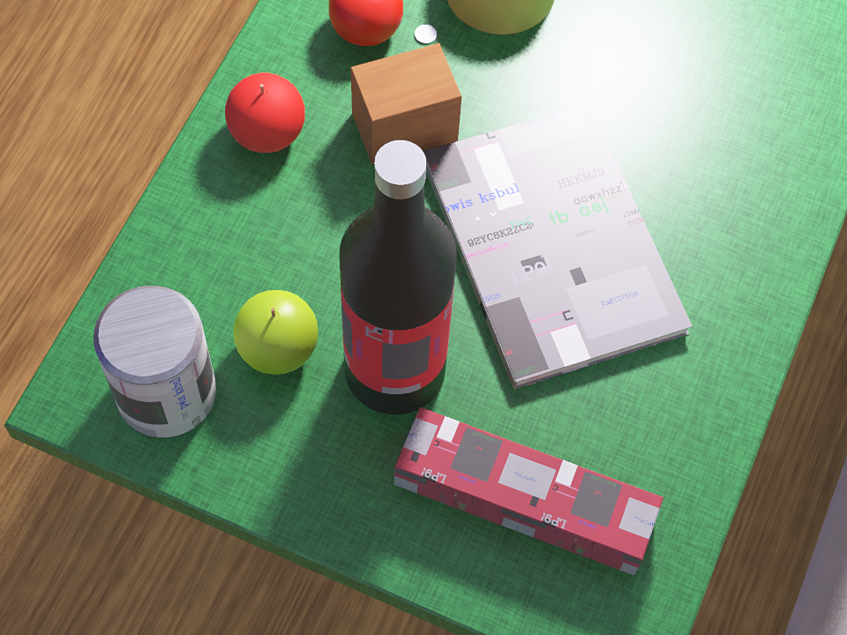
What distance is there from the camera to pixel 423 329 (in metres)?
1.05

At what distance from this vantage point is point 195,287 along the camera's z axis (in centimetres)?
121.3

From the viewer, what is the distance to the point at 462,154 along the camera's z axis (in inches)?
49.34

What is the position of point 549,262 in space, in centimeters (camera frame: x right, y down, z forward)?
(9.7, -4.2, 121.4)

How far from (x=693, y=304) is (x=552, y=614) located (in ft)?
0.89

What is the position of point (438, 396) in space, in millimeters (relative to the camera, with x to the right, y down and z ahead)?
(11, 59, 1180)

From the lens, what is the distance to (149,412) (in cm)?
111.0

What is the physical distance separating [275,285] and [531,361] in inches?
8.11

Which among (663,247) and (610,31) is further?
(610,31)

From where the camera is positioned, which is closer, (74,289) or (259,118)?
(259,118)

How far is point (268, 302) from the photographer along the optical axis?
3.765 ft

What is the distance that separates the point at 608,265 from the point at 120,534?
77.6 cm

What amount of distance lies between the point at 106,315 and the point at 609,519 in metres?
0.38

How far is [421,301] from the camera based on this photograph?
1.01m

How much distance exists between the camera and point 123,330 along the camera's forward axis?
42.35 inches

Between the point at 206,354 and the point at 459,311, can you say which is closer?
the point at 206,354

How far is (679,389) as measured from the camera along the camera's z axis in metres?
1.19
